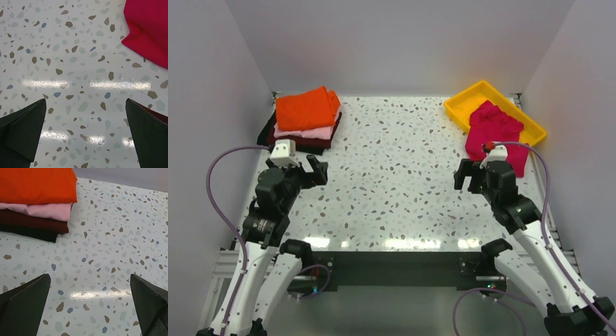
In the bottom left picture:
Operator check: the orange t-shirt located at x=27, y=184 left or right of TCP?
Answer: left
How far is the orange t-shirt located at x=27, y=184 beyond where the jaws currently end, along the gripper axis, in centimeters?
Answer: 28.8
